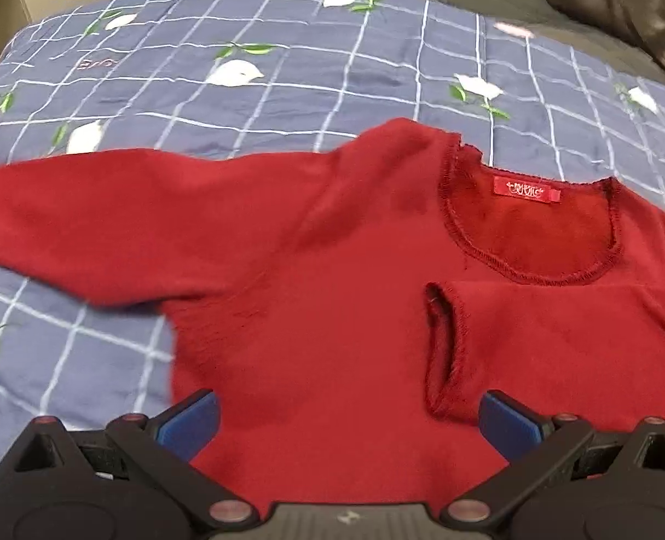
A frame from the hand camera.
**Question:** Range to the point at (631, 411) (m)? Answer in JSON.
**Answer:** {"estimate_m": 0.204}

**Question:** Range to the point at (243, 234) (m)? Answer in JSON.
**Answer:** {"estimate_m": 0.270}

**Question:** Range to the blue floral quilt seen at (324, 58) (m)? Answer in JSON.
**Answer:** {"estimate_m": 0.387}

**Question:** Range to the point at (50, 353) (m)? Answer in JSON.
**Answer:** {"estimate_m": 0.237}

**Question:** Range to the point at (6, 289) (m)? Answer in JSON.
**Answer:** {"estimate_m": 0.261}

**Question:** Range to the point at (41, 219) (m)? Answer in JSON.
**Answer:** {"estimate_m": 0.289}

